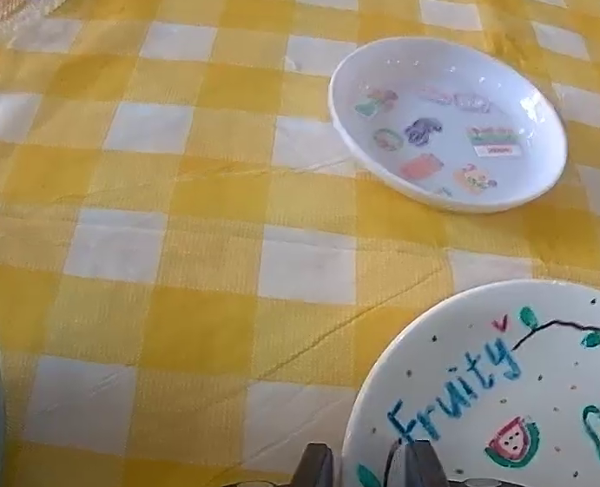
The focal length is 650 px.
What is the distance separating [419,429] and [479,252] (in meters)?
0.076

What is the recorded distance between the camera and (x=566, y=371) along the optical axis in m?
0.182

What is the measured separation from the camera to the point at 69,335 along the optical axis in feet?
0.586

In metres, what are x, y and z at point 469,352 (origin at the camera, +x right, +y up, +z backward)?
(0.048, -0.031, -0.178)

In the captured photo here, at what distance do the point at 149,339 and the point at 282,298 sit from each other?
0.137 ft

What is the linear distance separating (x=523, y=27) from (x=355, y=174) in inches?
6.04

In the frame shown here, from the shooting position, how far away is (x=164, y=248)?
0.658 feet

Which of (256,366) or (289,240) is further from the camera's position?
(289,240)

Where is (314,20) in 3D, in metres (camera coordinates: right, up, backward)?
(0.005, 0.103, -0.286)

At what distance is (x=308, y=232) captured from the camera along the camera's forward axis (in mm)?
210

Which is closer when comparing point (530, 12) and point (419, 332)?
point (419, 332)

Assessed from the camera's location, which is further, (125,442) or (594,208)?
(594,208)

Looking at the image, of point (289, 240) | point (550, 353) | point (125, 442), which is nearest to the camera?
point (125, 442)

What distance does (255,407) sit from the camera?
0.172 metres

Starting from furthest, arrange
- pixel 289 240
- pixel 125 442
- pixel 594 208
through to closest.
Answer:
pixel 594 208, pixel 289 240, pixel 125 442

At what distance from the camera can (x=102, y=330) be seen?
18.1 centimetres

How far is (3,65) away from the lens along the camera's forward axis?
0.246 m

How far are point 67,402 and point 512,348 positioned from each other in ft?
0.423

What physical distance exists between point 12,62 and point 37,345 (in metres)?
0.136

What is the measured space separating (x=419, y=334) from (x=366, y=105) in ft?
0.347

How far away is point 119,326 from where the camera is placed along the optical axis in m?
0.183

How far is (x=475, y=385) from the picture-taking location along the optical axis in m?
0.174

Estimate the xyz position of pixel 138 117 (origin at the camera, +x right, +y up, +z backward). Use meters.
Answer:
(-0.061, 0.047, -0.234)
